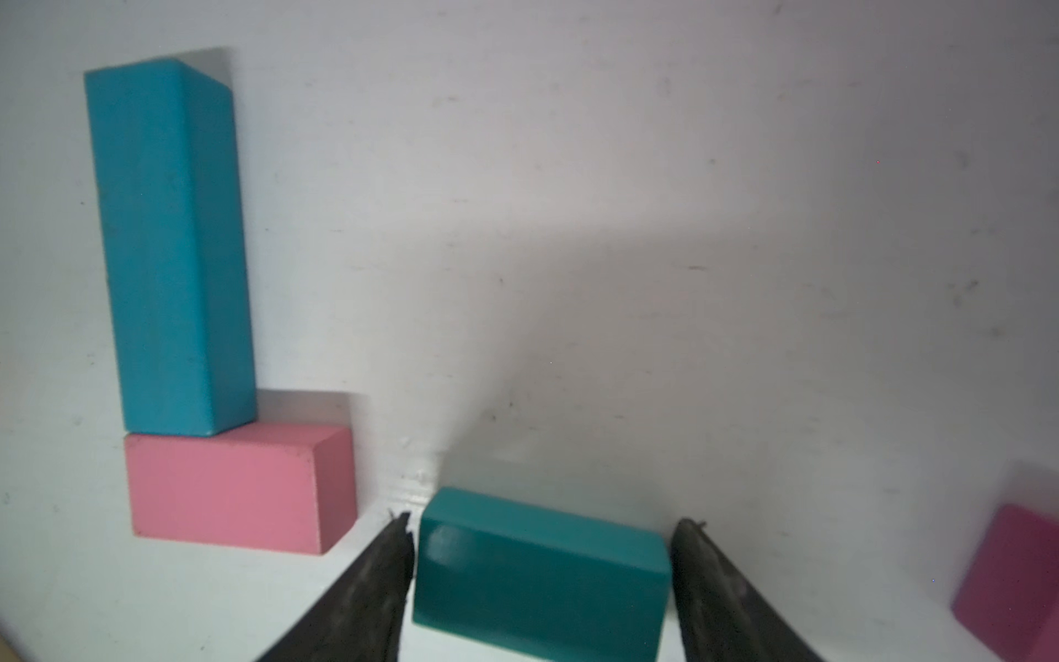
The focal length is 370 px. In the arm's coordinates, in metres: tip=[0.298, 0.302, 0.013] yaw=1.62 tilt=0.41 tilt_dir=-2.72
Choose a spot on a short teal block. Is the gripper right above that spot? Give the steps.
Short teal block: pixel (542, 582)
Spot straight below the gripper: (548, 545)
Offset right in the image ≈ 0.000 m
Offset up in the image ≈ -0.003 m
Image right, in the arm's axes = (cos(yaw), sin(yaw)) = (cos(1.62), sin(1.62)) = (-0.049, 0.999)
Image up, in the arm's axes = (-sin(yaw), cos(yaw)) = (-0.999, -0.049)
Move = offset right · image right + offset up · image up = 0.000 · (-0.049, 0.999) + (-0.003) · (-0.999, -0.049) = (0.003, 0.000) m
Target = tip + move = (0.298, 0.302) + (0.003, 0.000) = (0.301, 0.302) m
Length of the move = √(0.003² + 0.000²) = 0.003 m
Lined up (within 0.02 m)? 0.003 < 0.02, so yes
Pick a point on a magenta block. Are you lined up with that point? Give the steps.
Magenta block: pixel (259, 486)
Spot straight below the gripper: (548, 545)
Offset right in the image ≈ -0.075 m
Offset up in the image ≈ 0.012 m
Image right, in the arm's axes = (cos(yaw), sin(yaw)) = (cos(1.62), sin(1.62)) = (-0.049, 0.999)
Image up, in the arm's axes = (-sin(yaw), cos(yaw)) = (-0.999, -0.049)
Move = offset right · image right + offset up · image up = -0.075 · (-0.049, 0.999) + 0.012 · (-0.999, -0.049) = (-0.008, -0.076) m
Target = tip + move = (0.298, 0.302) + (-0.008, -0.076) = (0.290, 0.226) m
Length of the move = √((-0.008)² + (-0.076)²) = 0.076 m
Lined up (within 0.02 m)? 0.076 ≥ 0.02, so no
